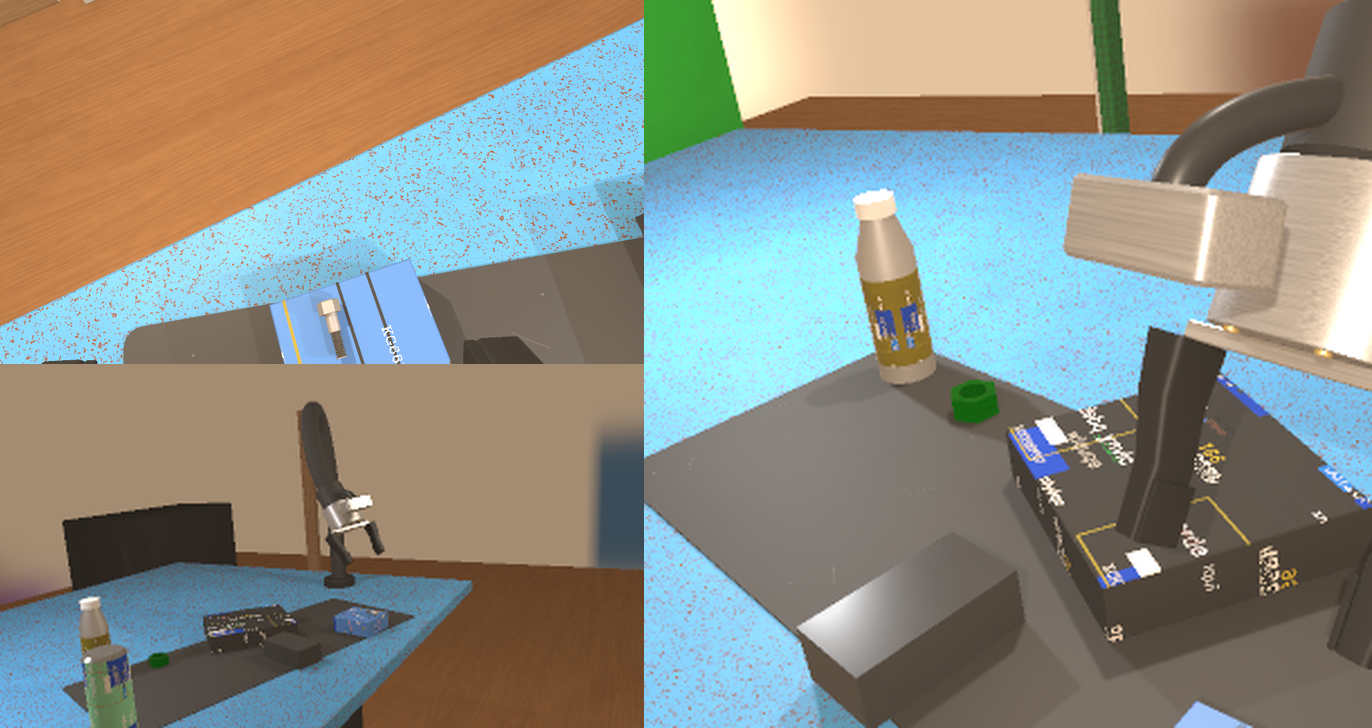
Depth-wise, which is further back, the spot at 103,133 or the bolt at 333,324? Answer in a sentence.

Out of the spot at 103,133 and the bolt at 333,324, the one further from the camera is the spot at 103,133.

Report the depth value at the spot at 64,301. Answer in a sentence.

Relative to the camera, the spot at 64,301 sits at a depth of 25.3 cm.

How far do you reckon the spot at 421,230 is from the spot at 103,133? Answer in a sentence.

The real-world distance between the spot at 421,230 and the spot at 103,133 is approximately 124.2 cm.

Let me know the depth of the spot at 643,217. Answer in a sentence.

By my estimate, the spot at 643,217 is 23.0 cm from the camera.

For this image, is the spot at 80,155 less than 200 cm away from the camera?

yep

